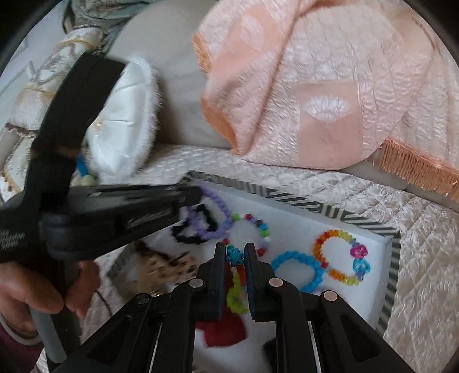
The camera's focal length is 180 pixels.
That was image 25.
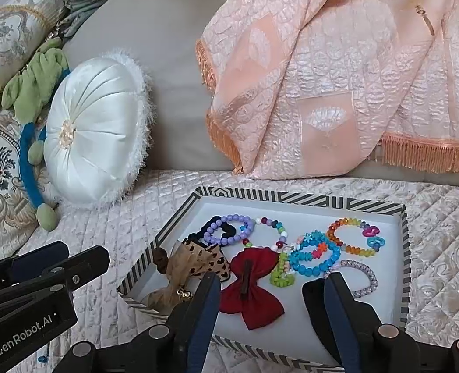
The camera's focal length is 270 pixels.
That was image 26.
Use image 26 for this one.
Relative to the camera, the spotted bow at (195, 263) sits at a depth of 290 mm.
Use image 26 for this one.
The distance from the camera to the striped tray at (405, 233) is 270 mm.
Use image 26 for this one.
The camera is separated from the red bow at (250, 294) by 282 mm.
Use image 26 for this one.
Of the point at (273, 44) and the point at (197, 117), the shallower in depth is the point at (273, 44).
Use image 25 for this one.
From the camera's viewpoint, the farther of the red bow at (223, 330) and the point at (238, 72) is the point at (238, 72).
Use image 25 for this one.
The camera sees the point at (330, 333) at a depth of 42 mm.
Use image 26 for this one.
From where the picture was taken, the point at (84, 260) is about 147 mm away.
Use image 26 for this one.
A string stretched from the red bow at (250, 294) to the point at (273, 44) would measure 381 mm.
